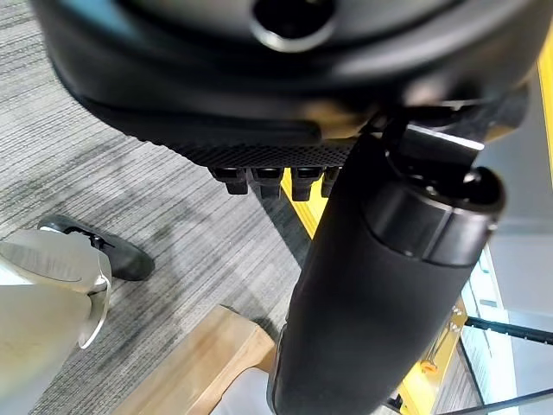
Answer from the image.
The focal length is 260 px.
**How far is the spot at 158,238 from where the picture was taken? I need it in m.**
0.545 m

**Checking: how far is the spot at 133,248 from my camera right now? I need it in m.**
0.490 m

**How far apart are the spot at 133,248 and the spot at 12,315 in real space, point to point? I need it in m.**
0.353 m

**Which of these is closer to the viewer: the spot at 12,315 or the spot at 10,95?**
The spot at 12,315

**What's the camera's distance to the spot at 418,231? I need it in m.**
0.049 m

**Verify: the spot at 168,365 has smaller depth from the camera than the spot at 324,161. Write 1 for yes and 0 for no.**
0

